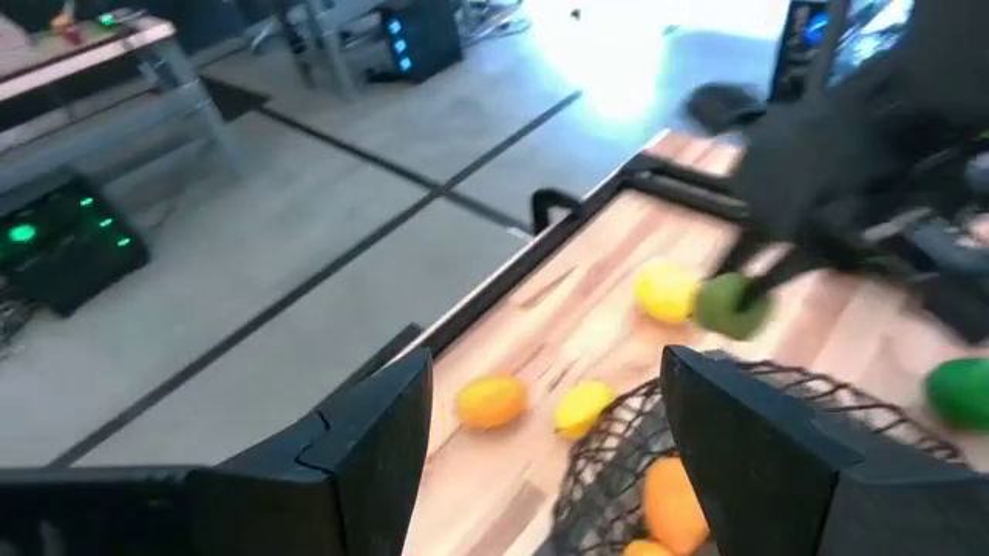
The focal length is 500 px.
1. If some code reports x(the yellow fruit at (489, 403)) > x(the orange-yellow fruit at (671, 507)) for this photo, which way across the image, right or left, does its x-axis run?
left
2. Turning the picture a quarter turn clockwise, is the orange-yellow fruit at (671, 507) then above or below the yellow fruit at (489, 403)?
below
